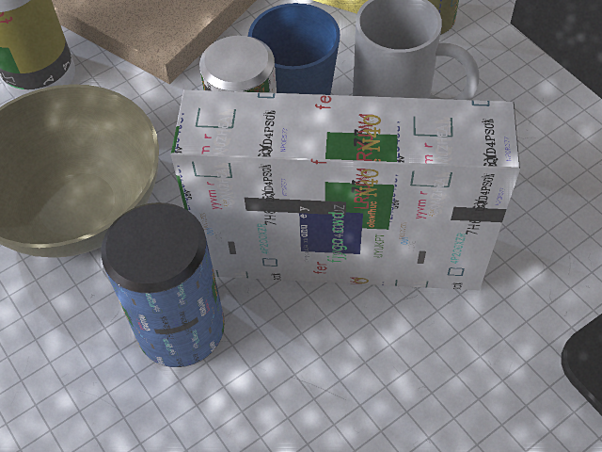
| more remote of the box located at <347, 185> and the bowl located at <56, 169> | the bowl |
| point-to-point distance the bowl located at <56, 169>–the can located at <165, 282> | 24.3cm |
| how much farther the spot at <140, 142> is than the can located at <165, 282> | 16.9cm |
| est. distance the spot at <46, 10> to the box located at <347, 185> | 32.7cm |
